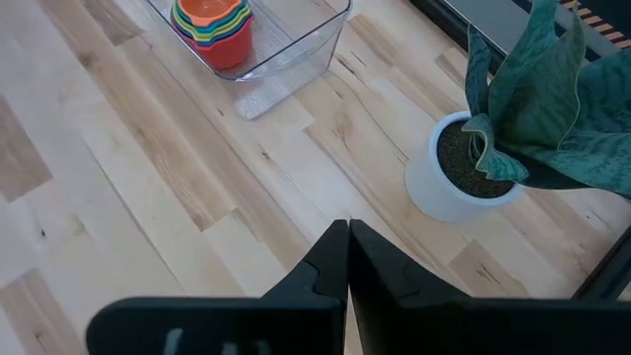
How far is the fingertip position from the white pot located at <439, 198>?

Around 22.2 cm

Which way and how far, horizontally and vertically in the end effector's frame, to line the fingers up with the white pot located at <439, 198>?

10.3 cm right, 6.9 cm down

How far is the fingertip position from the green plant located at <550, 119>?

Around 16.0 cm

